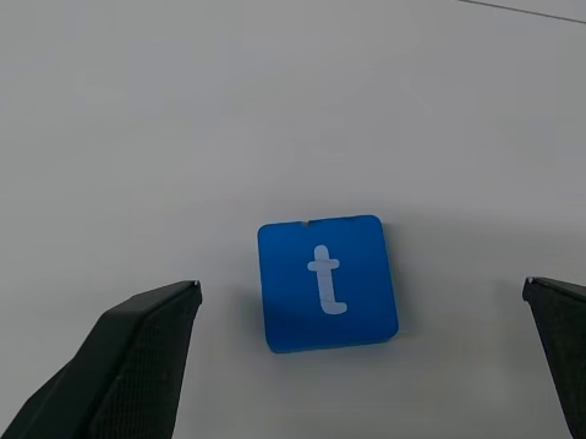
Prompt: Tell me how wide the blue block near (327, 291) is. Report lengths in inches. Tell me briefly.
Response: The physical width of the blue block near (327, 291) comes out to 1.2 inches.

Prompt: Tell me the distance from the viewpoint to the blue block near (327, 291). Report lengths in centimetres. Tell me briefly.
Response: The camera is separated from the blue block near (327, 291) by 11.4 centimetres.

